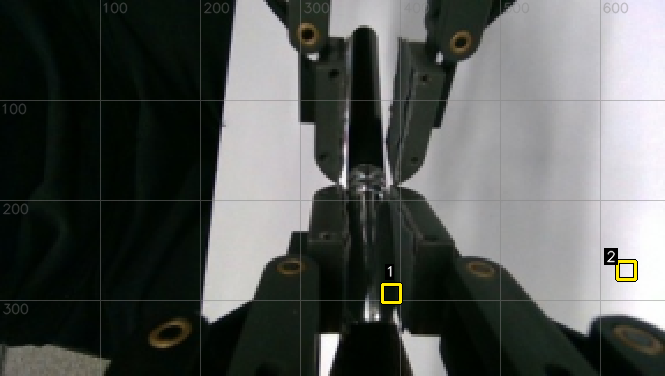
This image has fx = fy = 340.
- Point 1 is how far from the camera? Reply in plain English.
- Around 8.1cm.
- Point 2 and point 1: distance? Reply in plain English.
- It comes to 16.8cm.
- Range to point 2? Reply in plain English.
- About 17.5cm from the camera.
